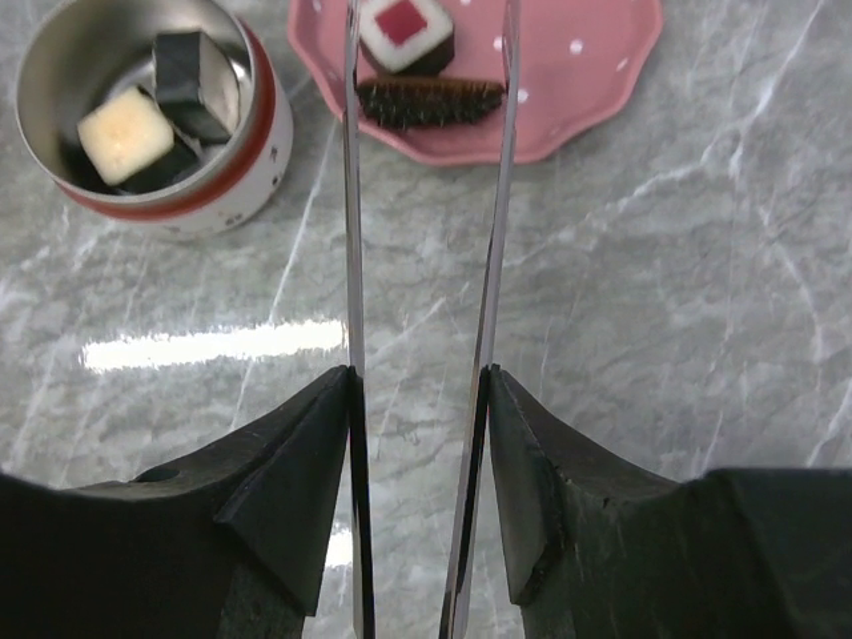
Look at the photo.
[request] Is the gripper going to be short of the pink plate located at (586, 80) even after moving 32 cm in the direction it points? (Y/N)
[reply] N.
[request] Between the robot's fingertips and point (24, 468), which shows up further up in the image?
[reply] The robot's fingertips.
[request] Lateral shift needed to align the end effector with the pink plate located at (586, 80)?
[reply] Right by 84 mm.
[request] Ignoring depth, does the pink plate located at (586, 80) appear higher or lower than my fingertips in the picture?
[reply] Higher.
